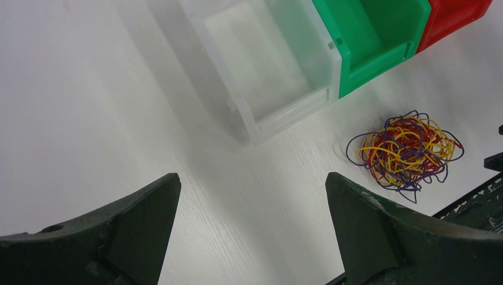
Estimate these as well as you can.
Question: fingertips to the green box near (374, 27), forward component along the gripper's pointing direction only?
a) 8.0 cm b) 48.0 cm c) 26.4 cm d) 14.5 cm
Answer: c) 26.4 cm

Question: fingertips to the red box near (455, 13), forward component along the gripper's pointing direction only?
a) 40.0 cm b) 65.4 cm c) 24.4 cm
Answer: c) 24.4 cm

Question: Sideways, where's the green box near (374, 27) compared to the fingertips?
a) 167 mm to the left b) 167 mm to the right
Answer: b) 167 mm to the right

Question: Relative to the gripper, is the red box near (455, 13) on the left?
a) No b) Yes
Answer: a) No

